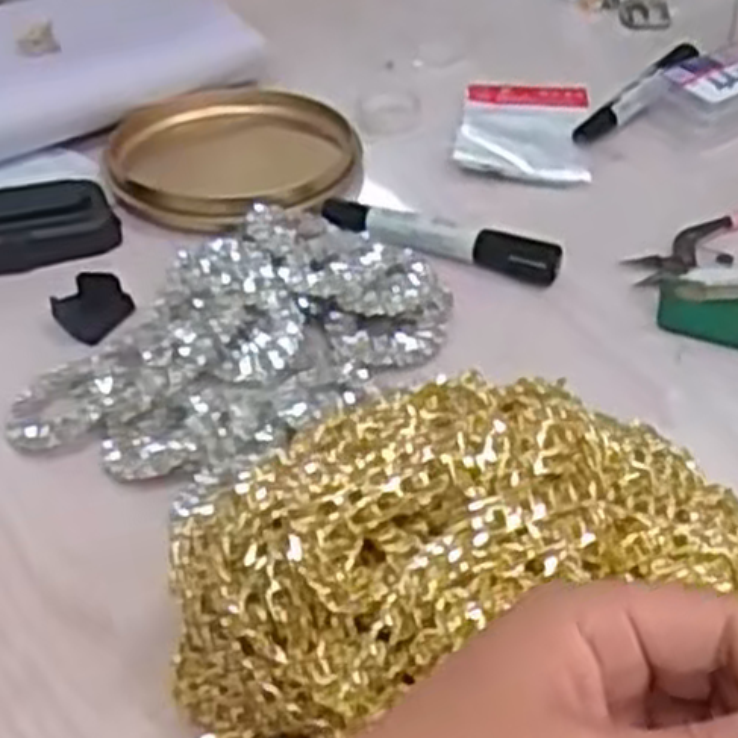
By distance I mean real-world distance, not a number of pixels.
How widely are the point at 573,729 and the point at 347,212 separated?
0.418m

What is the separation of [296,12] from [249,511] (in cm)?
60.0

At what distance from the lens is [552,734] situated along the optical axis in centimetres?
26.6

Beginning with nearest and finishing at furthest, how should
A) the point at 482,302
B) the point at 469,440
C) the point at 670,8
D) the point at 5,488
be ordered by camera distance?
the point at 469,440
the point at 5,488
the point at 482,302
the point at 670,8

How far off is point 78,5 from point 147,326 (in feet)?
1.018

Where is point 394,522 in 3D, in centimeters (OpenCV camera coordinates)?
(0.9, 5.2, 39.9)

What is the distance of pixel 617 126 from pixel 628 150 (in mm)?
27

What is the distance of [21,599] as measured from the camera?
18.56 inches

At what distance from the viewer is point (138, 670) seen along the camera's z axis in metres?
0.444

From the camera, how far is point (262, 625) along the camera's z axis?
388 millimetres

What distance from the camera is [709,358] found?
0.566m

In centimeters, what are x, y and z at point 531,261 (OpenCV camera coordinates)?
(8.5, -5.7, 61.5)

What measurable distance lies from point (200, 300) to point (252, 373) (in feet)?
0.145

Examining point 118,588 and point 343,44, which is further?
point 343,44

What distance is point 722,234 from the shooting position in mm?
638

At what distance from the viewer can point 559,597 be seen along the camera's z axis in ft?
0.966

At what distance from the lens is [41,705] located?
43.9cm

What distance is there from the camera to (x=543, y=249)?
24.06 inches

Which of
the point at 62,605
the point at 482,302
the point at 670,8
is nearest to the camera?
the point at 62,605

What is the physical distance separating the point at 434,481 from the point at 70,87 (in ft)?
1.398

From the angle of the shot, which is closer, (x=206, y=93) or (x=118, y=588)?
(x=118, y=588)

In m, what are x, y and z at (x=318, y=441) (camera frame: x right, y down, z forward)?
(-0.019, 0.027, 0.440)
